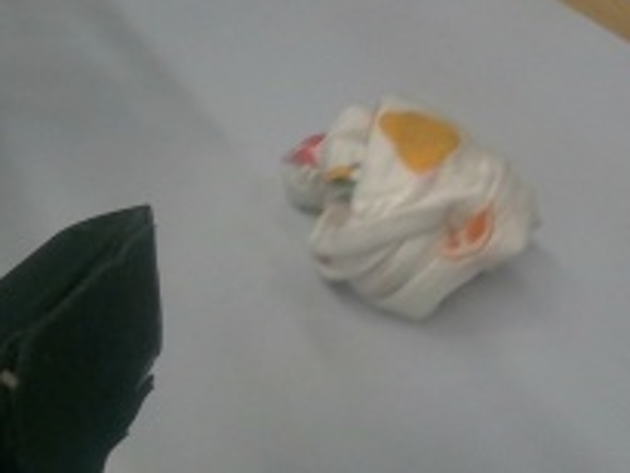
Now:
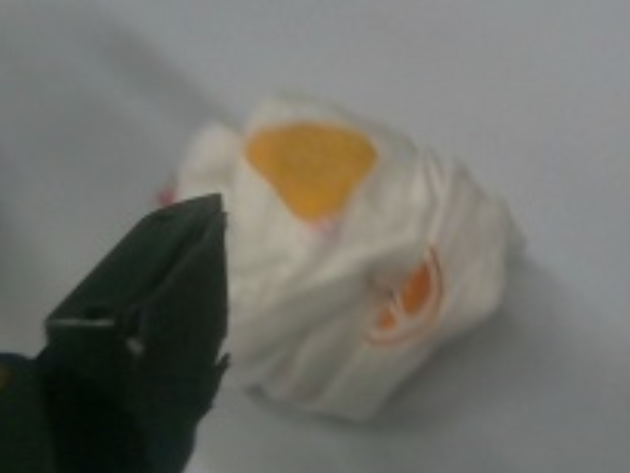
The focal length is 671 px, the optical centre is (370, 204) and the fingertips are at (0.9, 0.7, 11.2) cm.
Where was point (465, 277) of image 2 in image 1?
[505, 227]
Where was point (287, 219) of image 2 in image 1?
[402, 168]
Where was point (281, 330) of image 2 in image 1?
[389, 236]
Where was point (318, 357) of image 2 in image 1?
[406, 260]
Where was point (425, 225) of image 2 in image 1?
[487, 187]
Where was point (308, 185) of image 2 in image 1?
[417, 150]
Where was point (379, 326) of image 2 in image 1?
[448, 246]
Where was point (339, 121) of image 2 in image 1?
[436, 116]
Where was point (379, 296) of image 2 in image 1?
[448, 230]
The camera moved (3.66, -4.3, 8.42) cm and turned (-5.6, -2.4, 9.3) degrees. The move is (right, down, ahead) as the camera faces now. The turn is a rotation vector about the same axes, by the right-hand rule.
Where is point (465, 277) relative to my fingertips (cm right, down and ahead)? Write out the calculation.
Match in image 1: (505, 227)
Lens distortion: small
Corrected for the turn = (505, 227) rotated by (5.6, 2.4, -9.3) degrees = (531, 137)
Parallax in y = 137 − 277 = -140 px
Pixels from centre = 137 − 204 = -67 px
Depth = (focal length × move down − pixels from centre × move ahead) / parallax = (671 × (-4.3) − (-67) × 8.42) / (-140) = (-2885.3 − (-564.14)) / (-140) = -2321.16 / (-140) = 16.6 cm
Right of the camera = (x − centre x) × depth / focal length = (465 − 370) × 16.6 / 671 = 2.4 cm
Down from the camera = (y − centre y) × depth / focal length = (277 − 204) × 16.6 / 671 = 1.8 cm
From the fingertips = (right, down, depth) − fingertips = (2.4, 1.8, 16.6) − (0.9, 0.7, 11.2) = (1.5, 1.1, 5.4) cm
Between the fingers? no
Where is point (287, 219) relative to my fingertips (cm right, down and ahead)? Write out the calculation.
Match in image 1: (402, 168)
Lens distortion: small
Corrected for the turn = (402, 168) rotated by (5.6, 2.4, -9.3) degrees = (419, 95)
Parallax in x = 419 − 287 = 132 px
Pixels from centre = 419 − 370 = 49 px
Depth = (focal length × move right − pixels from centre × move ahead) / parallax = (671 × 3.66 − 49 × 8.42) / 132 = (2455.86 − 412.58) / 132 = 2043.28 / 132 = 15.5 cm
Right of the camera = (x − centre x) × depth / focal length = (287 − 370) × 15.5 / 671 = -1.9 cm
Down from the camera = (y − centre y) × depth / focal length = (219 − 204) × 15.5 / 671 = 0.3 cm
From the fingertips = (right, down, depth) − fingertips = (-1.9, 0.3, 15.5) − (0.9, 0.7, 11.2) = (-2.8, -0.4, 4.3) cm
Between the fingers? no
